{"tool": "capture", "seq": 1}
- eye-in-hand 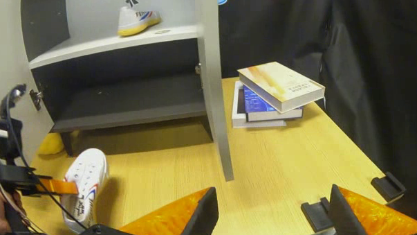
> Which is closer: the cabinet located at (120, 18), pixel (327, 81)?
The cabinet located at (120, 18), it seems.
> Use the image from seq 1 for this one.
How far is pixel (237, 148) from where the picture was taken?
Close to 57.7 cm.
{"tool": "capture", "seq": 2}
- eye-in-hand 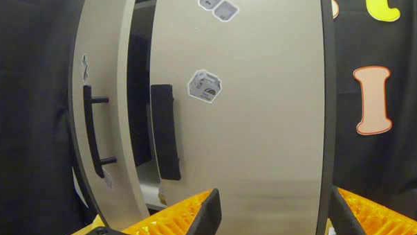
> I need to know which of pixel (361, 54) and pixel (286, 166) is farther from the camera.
My answer is pixel (361, 54).
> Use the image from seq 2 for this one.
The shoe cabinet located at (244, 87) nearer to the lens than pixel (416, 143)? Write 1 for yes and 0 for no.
1
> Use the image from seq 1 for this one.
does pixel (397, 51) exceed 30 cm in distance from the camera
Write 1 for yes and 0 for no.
1
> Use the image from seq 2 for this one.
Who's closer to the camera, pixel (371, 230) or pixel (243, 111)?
I'd say pixel (371, 230).
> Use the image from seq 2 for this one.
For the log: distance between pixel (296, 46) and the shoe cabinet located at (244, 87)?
Roughly 9.2 cm.
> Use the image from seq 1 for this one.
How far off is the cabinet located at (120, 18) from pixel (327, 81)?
Just about 91.5 cm.
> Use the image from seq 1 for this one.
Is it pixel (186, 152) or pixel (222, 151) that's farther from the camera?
I'd go with pixel (186, 152).
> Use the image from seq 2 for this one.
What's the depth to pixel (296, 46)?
25.3 cm or so.
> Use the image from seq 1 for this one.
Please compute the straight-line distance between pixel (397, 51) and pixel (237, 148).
I get 67.0 cm.
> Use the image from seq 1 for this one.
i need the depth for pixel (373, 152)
78.2 cm from the camera.
